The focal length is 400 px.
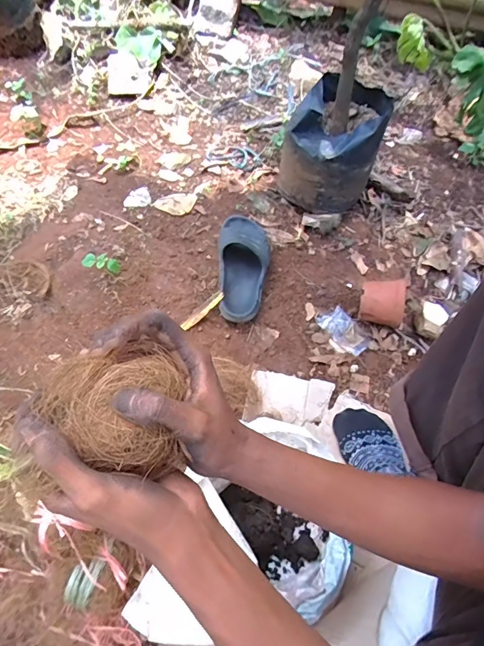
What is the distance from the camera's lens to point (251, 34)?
1.497 m

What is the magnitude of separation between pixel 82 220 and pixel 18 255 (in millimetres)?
173

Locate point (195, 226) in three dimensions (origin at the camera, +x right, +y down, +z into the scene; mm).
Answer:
(-119, -248, 1026)

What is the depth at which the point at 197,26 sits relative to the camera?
146.2 cm

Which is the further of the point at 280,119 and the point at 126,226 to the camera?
the point at 280,119

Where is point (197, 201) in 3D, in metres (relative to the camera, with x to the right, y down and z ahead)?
(-0.118, -0.324, 1.067)

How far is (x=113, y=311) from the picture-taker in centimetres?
86.7

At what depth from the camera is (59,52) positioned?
1382mm

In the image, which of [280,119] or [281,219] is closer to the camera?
[281,219]

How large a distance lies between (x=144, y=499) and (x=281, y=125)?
1.278 metres

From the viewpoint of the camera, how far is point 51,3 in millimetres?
1501

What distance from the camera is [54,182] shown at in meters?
1.094

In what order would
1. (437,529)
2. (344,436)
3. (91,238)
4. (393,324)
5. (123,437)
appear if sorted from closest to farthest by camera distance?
(123,437)
(437,529)
(344,436)
(393,324)
(91,238)

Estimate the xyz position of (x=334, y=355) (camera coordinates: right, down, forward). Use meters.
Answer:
(0.190, 0.066, 0.818)

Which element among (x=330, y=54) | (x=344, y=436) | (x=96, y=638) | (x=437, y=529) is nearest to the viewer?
(x=437, y=529)

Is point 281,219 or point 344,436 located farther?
point 281,219

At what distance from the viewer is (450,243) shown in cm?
104.9

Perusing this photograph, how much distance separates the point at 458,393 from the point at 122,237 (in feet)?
2.714

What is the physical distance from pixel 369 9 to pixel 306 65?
752 millimetres

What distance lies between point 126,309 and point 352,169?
1.999ft

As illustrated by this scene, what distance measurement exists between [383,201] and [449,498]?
92.4 cm

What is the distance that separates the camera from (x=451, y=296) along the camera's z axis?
3.126 ft

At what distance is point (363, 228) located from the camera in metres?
1.066
